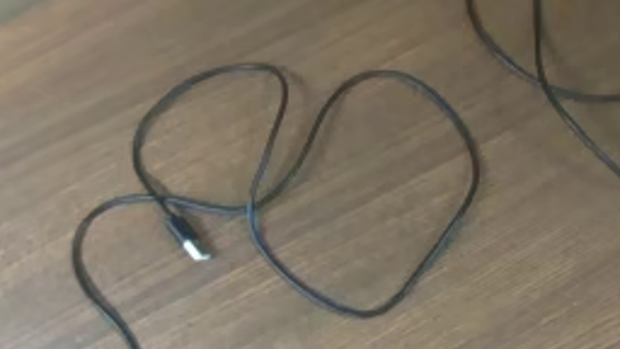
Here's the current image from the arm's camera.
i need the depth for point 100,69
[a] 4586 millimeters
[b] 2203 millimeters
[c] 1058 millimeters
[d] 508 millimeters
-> d
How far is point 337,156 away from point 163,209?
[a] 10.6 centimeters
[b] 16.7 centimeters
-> a
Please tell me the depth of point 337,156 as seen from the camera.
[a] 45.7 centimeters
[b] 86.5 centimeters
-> a
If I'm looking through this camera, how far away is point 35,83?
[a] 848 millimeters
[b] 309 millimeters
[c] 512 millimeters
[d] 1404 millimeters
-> c
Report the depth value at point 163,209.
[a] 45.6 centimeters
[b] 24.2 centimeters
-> a
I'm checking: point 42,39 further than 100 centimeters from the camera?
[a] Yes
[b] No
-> b
